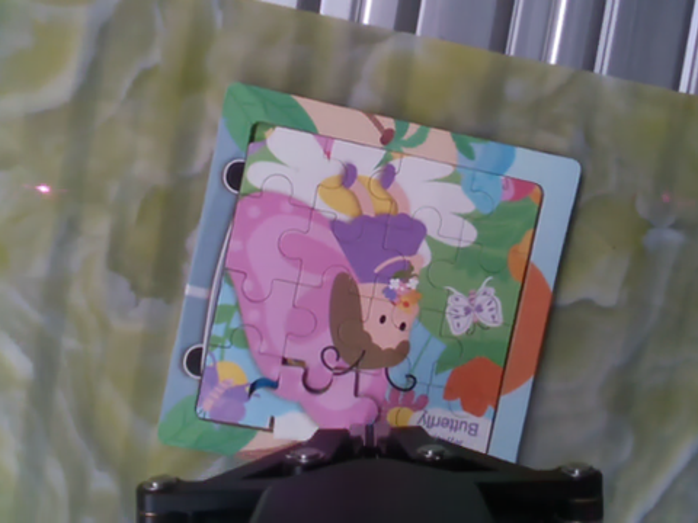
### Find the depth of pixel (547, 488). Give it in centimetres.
12.1 centimetres.

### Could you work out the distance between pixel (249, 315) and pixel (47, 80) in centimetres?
12.3 centimetres.

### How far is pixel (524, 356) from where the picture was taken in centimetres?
27.8 centimetres.

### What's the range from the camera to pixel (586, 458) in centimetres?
28.5 centimetres.

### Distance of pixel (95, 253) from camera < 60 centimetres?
Yes.

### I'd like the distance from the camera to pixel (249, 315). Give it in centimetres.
27.1 centimetres.

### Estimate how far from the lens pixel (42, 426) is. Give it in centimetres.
27.4 centimetres.

